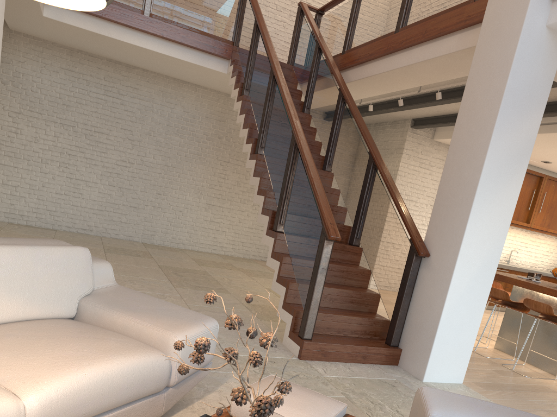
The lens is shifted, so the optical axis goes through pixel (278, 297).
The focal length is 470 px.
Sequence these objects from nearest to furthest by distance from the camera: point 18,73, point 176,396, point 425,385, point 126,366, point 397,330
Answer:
point 126,366 < point 176,396 < point 425,385 < point 397,330 < point 18,73

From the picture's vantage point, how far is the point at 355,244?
198 inches

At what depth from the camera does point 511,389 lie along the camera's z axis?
4308 millimetres

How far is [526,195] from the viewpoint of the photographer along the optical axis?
9065mm

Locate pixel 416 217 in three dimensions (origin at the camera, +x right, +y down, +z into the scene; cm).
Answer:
(254, -146, 871)

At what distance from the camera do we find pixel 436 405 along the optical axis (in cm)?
211

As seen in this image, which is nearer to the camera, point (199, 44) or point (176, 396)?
point (176, 396)

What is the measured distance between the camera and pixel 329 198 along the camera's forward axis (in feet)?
18.2

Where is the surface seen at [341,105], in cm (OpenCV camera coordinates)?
(75, -227, 562)

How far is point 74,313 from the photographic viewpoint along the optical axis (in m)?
2.56

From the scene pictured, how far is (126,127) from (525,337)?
6.80 metres

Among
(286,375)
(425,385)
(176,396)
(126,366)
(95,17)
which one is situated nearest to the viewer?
(126,366)

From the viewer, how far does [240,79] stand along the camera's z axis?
256 inches

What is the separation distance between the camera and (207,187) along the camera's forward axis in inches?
343

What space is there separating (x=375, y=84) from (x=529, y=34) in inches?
104

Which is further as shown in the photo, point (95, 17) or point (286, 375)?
point (95, 17)

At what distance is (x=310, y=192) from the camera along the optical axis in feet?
13.6

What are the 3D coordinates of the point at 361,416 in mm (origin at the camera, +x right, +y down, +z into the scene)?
(533, 768, 3029)

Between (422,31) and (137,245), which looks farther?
(137,245)

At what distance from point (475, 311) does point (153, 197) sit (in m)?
6.16

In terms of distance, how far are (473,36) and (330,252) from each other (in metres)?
2.36

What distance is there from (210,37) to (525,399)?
20.0 ft

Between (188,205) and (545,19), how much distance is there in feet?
20.7
